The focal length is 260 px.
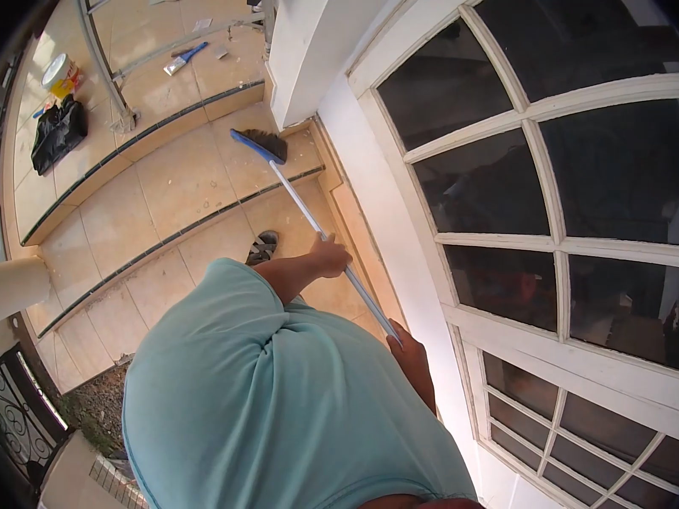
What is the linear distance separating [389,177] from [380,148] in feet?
0.275

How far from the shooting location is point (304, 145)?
1.071 meters

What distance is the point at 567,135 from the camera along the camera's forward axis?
309 millimetres

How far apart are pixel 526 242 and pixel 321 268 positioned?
1.306 ft

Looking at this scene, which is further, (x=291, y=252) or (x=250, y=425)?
(x=291, y=252)

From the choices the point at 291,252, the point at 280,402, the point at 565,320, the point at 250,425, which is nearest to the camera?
the point at 250,425

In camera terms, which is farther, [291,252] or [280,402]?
[291,252]

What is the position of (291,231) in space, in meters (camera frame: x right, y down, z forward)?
(-0.238, -0.114, 1.292)

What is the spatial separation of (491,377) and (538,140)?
2.357m

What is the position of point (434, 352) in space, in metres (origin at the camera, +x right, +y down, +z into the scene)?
(0.383, 0.395, 0.952)

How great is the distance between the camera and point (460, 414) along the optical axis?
0.951 m

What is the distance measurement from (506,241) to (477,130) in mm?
212

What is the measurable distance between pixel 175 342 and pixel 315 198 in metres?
1.212

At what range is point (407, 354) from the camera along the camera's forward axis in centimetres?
47.1

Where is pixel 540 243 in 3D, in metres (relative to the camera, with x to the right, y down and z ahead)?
(0.331, -0.021, 0.340)

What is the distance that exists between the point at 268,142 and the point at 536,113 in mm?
981

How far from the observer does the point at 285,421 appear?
130 mm

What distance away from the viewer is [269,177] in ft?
3.423

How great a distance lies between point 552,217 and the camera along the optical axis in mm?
299

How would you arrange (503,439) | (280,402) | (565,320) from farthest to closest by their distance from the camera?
(503,439) > (565,320) > (280,402)

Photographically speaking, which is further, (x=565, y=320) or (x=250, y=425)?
(x=565, y=320)

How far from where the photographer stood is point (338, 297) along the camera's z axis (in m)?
1.434

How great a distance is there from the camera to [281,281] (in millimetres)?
415
